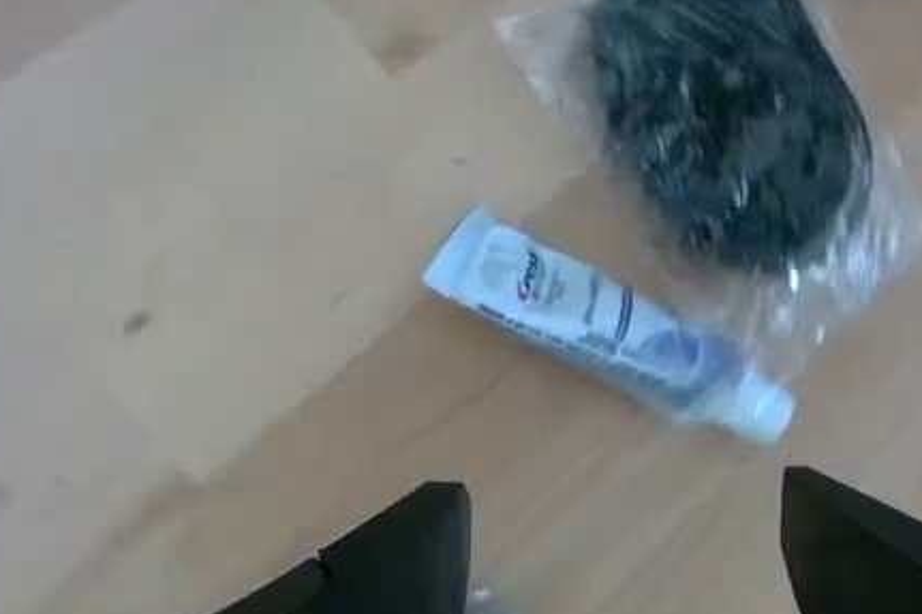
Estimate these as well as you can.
Measured from the fingertips in the gripper frame, the wrapped disc located at (732, 108) lies thirty-eight millimetres right, fifty-nine millimetres up and one hundred eight millimetres forward.
Looking down the gripper's axis, the fingertips are behind the white tube located at (606, 330) by sixty-one millimetres.
